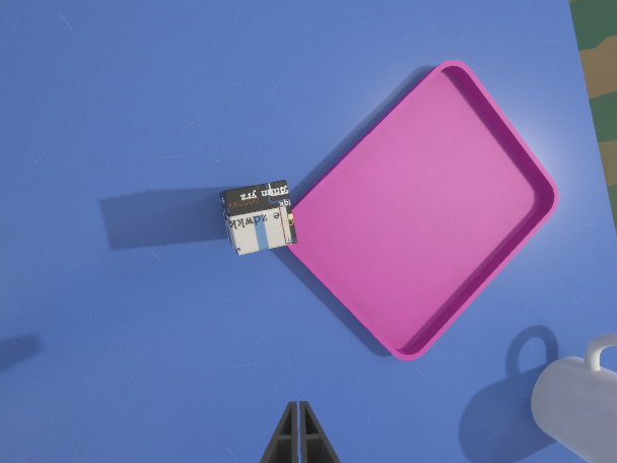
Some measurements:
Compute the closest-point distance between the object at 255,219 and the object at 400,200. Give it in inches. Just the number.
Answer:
0.2
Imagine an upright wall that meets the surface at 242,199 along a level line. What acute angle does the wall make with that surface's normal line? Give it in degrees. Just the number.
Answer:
0
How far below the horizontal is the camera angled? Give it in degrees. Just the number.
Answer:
76
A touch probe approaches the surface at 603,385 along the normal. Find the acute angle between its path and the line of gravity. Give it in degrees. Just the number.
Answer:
90
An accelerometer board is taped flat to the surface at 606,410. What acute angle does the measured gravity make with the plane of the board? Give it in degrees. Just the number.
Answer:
0
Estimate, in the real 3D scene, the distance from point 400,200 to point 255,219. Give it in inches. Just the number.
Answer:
5.7
